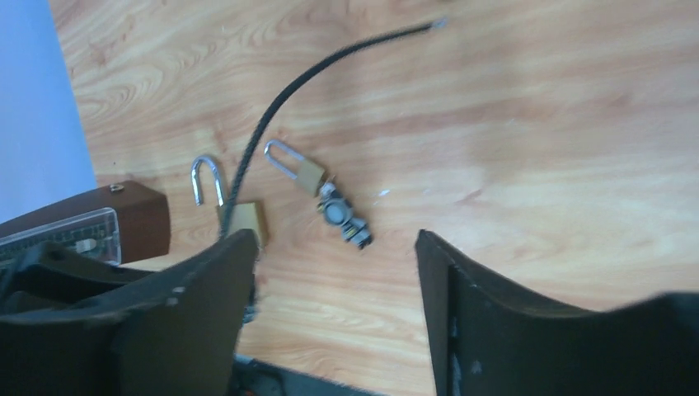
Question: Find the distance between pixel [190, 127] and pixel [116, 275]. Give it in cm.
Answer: 25.8cm

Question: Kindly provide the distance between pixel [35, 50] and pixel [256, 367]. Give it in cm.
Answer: 60.1cm

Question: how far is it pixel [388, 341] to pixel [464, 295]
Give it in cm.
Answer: 28.4cm

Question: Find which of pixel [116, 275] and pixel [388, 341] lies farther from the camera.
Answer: pixel [388, 341]

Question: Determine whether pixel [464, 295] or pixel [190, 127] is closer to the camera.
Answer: pixel [464, 295]

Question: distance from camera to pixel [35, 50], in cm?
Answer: 55.9cm

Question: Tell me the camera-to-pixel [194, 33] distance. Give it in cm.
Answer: 39.1cm

